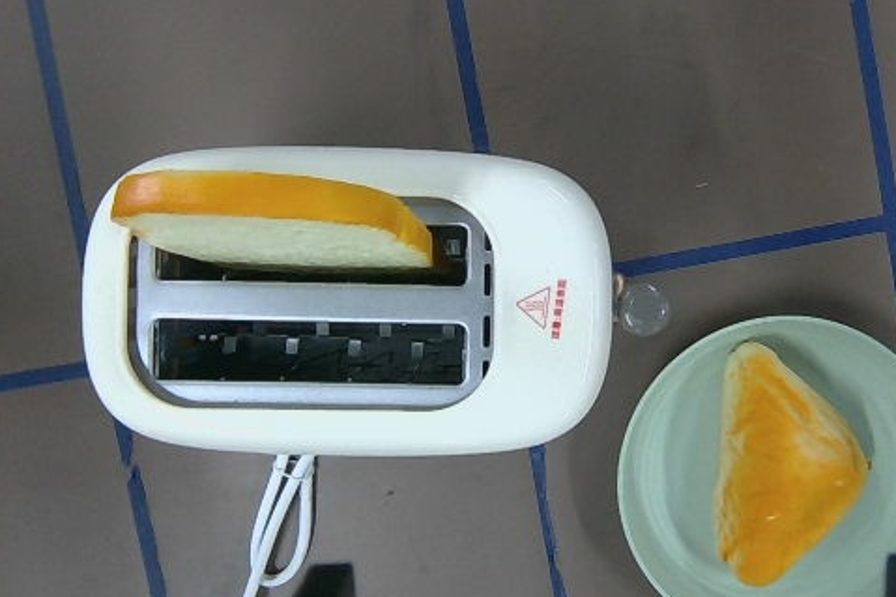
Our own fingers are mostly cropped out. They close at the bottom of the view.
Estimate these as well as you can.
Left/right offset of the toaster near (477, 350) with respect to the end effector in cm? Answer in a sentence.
To be in line with the toaster near (477, 350), the fingertips should slide 4.3cm left.
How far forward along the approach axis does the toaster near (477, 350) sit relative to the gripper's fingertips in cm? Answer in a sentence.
Along the gripper's pointing direction, the toaster near (477, 350) lies ahead of the fingertips by 20.6cm.
